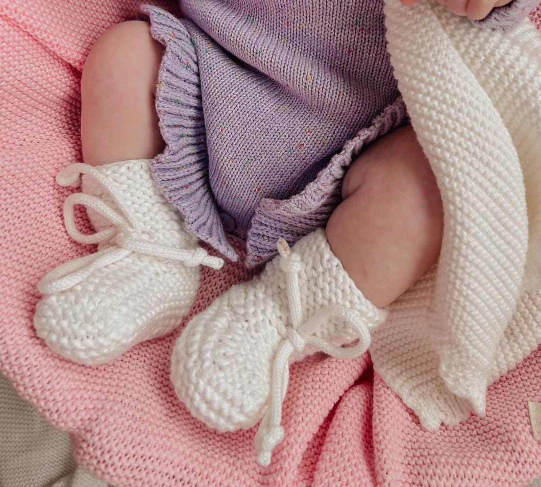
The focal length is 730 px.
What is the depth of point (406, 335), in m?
0.35
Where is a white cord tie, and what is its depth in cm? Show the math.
Position in the image: (297, 344)
Endpoints: (263, 466), (297, 256)
Size in the image = √((297 - 263)² + (466 - 256)²) = 213 px
Real size ≈ 9.5 cm
Distance = focal length · real size / size in the image = 730 · 9.5 / 213 = 32.6 cm
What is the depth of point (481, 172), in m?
0.30
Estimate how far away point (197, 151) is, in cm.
35.9
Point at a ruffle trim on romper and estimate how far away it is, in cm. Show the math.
Position in the image: (185, 133)
Endpoints: (161, 9), (202, 239)
Size in the image = √((202 - 161)² + (239 - 9)²) = 234 px
Real size ≈ 11.1 cm
Distance = focal length · real size / size in the image = 730 · 11.1 / 234 = 34.6 cm
